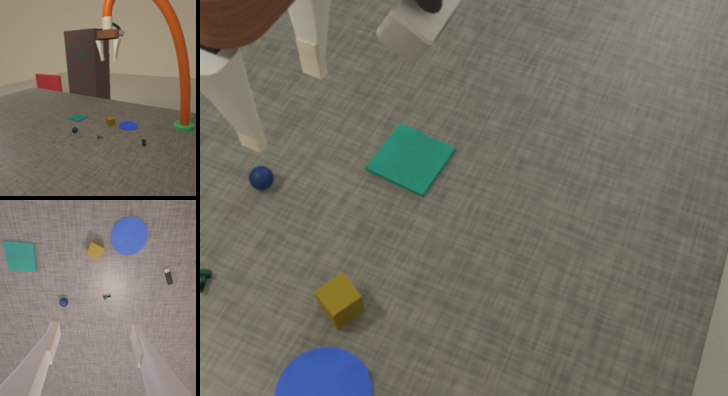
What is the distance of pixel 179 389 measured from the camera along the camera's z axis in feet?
0.28

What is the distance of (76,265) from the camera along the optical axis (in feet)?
1.49

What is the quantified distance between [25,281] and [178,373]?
728 millimetres

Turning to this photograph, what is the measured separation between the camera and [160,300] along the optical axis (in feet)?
1.70

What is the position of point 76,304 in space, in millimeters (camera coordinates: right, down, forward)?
(-70, 21, 520)

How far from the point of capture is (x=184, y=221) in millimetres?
401

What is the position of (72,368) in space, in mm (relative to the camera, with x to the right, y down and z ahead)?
(-110, 303, 684)

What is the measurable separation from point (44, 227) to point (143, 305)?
37.5 centimetres

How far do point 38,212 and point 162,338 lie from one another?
574 mm

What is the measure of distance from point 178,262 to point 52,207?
367mm

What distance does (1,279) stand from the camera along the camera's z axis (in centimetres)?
47.1

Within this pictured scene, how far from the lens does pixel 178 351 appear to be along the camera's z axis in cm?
63.9

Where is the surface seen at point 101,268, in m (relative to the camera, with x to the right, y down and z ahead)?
(0.011, -0.085, 0.460)

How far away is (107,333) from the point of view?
585 millimetres

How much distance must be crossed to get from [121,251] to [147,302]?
193 millimetres

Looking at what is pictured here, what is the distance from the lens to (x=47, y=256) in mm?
438

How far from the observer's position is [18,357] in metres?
0.65

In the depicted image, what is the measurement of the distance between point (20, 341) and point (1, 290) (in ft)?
0.71
